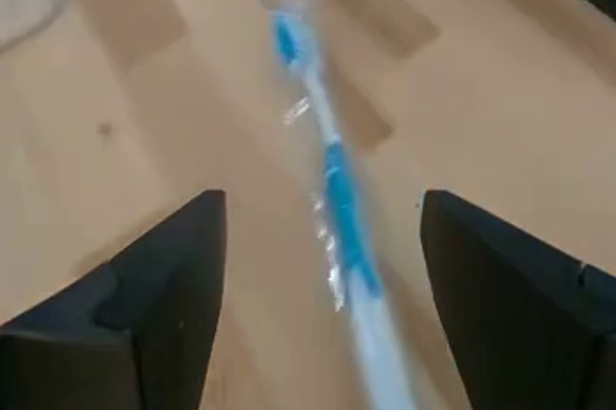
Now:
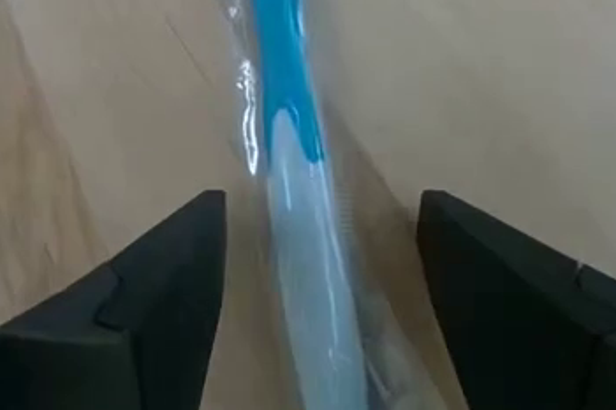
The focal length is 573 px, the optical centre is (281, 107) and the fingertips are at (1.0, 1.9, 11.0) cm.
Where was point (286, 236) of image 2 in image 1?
[365, 351]
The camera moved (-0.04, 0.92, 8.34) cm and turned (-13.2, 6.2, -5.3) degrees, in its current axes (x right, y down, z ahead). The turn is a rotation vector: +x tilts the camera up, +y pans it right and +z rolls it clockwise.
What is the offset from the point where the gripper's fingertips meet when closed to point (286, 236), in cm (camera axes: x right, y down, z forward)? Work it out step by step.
Same point in image 1: (365, 351)
Lens distortion: small
Corrected for the turn = (365, 351) rotated by (13.2, -6.2, 5.3) degrees = (283, 209)
Shift in y = 209 - 236 = -27 px
Pixels from centre = 209 - 107 = 102 px
Depth = (focal length * move down - pixels from centre * move ahead) / shift = (573 * 0.92 - 102 * 8.34) / (-27) = (527.16 - 850.68) / (-27) = -323.52 / (-27) = 12.0 cm
Right of the camera = (x - centre x) * depth / focal length = (286 - 281) * 12.0 / 573 = 0.1 cm
Down from the camera = (y - centre y) * depth / focal length = (236 - 107) * 12.0 / 573 = 2.7 cm
Offset = (right, down, depth) - fingertips = (0.1, 2.7, 12.0) - (1.0, 1.9, 11.0) = (-0.9, 0.8, 1.0) cm
If I closed now, would that point be between the fingertips? maybe
